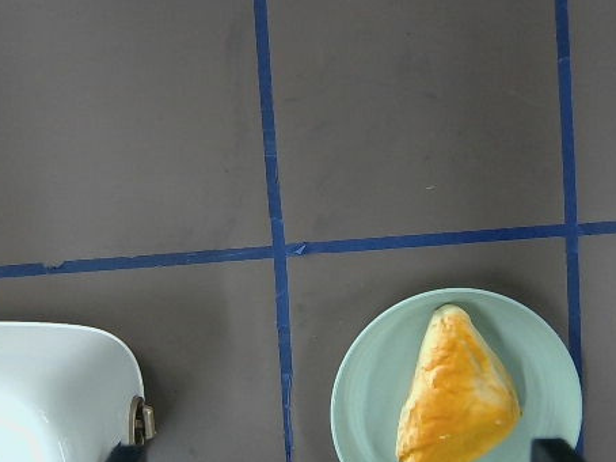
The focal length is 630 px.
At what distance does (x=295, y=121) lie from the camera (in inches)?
19.73

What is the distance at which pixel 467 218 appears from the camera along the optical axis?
0.51m

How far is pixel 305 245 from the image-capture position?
1.675 feet

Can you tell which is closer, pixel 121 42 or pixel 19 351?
pixel 19 351

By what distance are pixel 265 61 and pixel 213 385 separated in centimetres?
26.6

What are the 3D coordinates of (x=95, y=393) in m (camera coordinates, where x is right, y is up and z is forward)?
(-0.141, -0.108, 0.414)

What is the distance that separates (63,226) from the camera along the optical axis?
50.2 cm

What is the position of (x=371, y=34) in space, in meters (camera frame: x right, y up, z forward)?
(0.050, 0.156, 0.497)

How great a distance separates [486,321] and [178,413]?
264 mm

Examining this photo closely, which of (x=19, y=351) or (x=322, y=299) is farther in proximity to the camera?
(x=322, y=299)

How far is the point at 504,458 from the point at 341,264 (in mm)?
211

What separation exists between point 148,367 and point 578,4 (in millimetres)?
453

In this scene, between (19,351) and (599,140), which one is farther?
(599,140)

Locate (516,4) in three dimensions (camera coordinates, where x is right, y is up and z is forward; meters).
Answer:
(0.165, 0.179, 0.498)

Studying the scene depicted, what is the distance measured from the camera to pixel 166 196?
1.650 ft

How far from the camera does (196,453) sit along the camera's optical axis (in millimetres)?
523

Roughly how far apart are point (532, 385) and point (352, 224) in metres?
0.20

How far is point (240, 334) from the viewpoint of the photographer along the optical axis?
0.52 meters

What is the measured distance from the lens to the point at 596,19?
1.647 ft

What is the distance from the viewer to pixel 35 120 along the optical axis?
0.49 metres

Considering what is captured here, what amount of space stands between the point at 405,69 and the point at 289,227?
0.16 m
